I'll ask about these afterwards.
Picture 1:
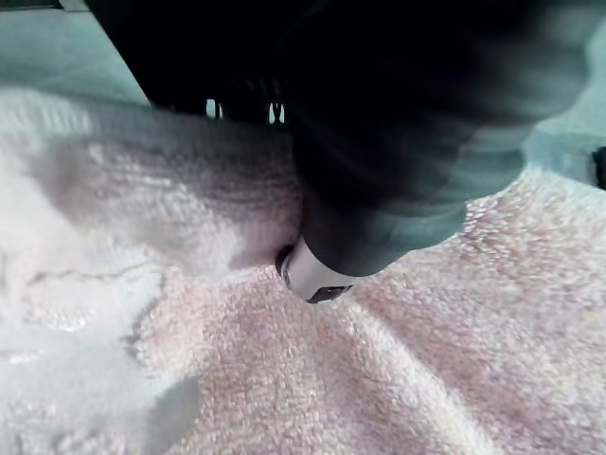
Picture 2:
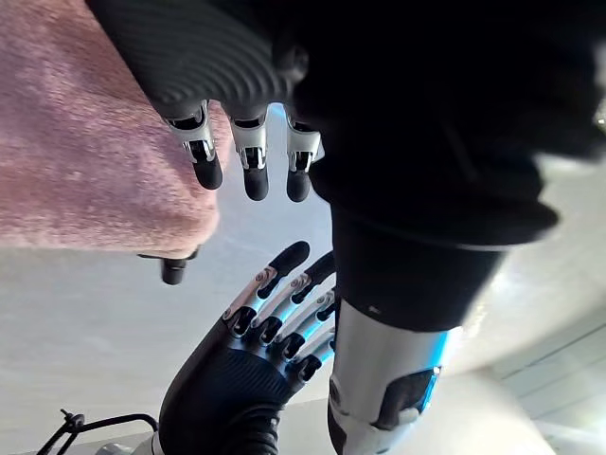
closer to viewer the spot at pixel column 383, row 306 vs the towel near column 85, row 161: The spot at pixel column 383, row 306.
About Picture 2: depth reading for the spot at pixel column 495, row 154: 4cm.
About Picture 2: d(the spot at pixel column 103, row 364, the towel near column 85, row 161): 41cm.
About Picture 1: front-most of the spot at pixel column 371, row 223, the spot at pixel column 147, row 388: The spot at pixel column 371, row 223.
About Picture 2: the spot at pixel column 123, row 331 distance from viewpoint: 38cm.
